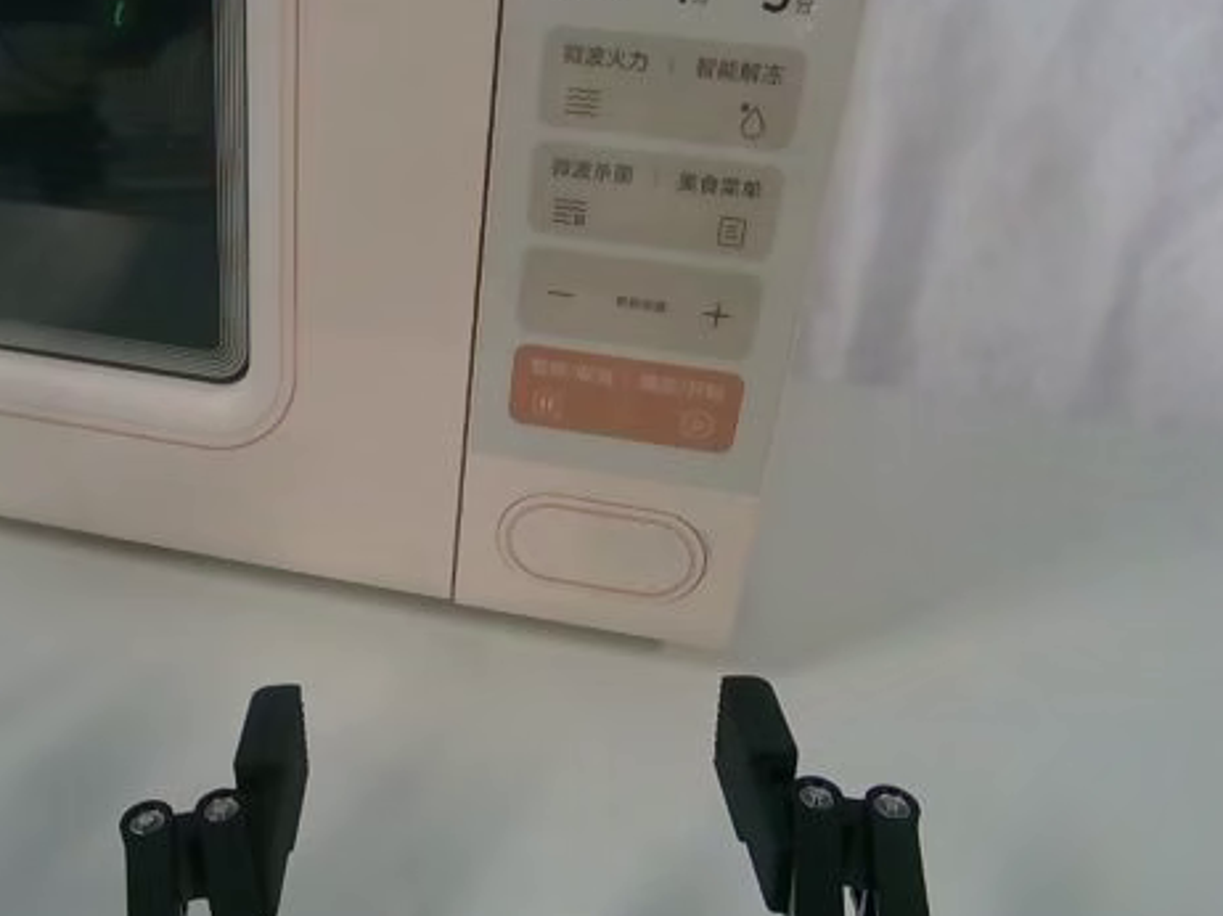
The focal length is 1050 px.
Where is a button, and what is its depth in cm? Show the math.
Pixel: (554, 538)
Opposite edges: (502, 529), (703, 563)
Apparent size = sqrt((703 - 502)^2 + (563 - 529)^2) = 204 px
Real size ≈ 5.6 cm
Distance = focal length * real size / apparent size = 1050 * 5.6 / 204 = 28.8 cm
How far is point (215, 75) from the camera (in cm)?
26.4
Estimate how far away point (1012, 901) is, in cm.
24.8
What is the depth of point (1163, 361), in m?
0.559
